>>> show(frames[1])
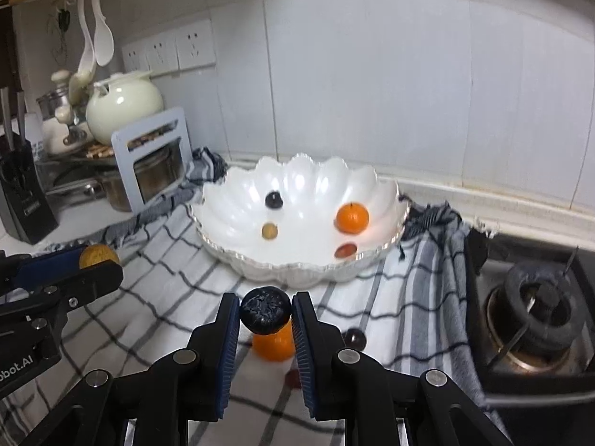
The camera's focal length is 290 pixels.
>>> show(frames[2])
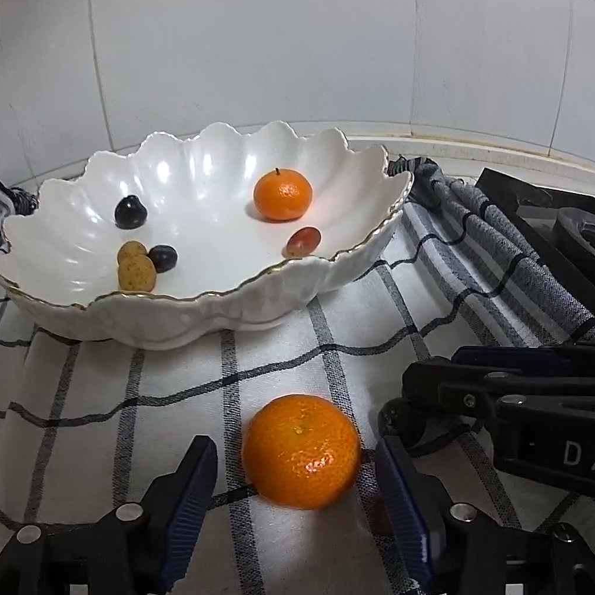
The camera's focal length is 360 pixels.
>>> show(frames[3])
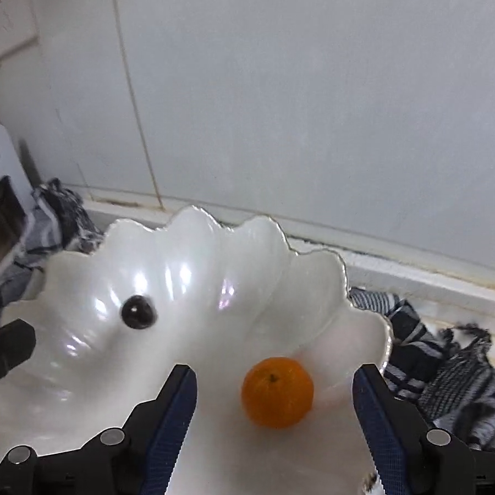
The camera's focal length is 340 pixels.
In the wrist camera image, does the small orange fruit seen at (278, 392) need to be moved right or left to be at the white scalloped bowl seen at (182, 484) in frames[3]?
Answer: left
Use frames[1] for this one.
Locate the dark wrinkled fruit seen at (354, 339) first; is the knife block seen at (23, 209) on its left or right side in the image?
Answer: left
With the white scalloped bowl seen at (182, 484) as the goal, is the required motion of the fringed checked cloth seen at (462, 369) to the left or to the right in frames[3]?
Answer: left
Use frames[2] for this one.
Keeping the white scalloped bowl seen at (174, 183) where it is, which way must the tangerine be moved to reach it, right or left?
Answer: left
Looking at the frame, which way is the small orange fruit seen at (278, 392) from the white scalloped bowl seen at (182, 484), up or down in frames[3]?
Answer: up
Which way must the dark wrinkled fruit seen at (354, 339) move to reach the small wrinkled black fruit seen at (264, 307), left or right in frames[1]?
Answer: left
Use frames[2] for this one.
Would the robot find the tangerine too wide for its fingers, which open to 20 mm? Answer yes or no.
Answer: Yes
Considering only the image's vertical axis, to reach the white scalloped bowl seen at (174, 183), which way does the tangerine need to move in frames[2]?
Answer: up
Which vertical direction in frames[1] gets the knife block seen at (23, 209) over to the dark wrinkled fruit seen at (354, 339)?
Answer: down
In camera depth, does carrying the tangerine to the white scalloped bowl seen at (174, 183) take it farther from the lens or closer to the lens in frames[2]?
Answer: farther
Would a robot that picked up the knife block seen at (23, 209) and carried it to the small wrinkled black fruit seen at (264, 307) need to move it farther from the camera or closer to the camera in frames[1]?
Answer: closer
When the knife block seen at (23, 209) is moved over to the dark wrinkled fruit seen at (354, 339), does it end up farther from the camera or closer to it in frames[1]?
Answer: closer
